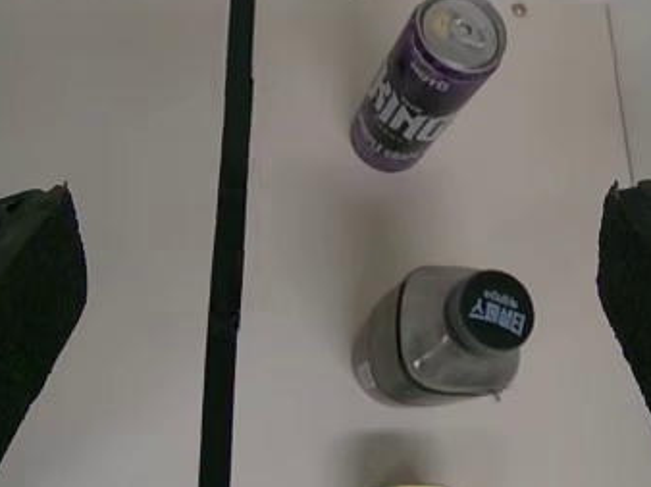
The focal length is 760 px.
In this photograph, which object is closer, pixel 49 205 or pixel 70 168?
pixel 49 205

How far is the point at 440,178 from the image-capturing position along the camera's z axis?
0.550 meters

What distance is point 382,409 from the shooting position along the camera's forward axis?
495 mm

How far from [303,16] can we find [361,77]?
0.065m

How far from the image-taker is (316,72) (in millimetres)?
553

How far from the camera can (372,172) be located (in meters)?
0.540

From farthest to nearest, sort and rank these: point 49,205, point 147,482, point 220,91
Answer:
1. point 220,91
2. point 147,482
3. point 49,205

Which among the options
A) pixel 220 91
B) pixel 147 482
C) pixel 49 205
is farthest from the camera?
pixel 220 91

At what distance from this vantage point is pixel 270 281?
50.3 cm

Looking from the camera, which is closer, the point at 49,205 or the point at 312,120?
the point at 49,205

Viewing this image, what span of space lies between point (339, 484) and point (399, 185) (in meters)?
0.202

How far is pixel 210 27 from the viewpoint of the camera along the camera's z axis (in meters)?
0.545

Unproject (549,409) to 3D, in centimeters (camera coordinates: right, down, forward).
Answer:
(15.3, 11.2, 51.8)

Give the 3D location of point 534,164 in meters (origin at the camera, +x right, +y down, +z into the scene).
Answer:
(0.161, -0.061, 0.570)

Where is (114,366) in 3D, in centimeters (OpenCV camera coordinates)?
(-12.3, 7.1, 47.1)

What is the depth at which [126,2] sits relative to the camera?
1.764 ft

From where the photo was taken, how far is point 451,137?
561 mm

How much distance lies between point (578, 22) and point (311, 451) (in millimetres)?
412

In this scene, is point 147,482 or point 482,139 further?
point 482,139

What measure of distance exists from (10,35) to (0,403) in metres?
0.480

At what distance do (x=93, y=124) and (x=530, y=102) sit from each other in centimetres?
32.7

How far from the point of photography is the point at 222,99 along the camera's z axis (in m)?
0.532

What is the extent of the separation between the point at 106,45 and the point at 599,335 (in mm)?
404
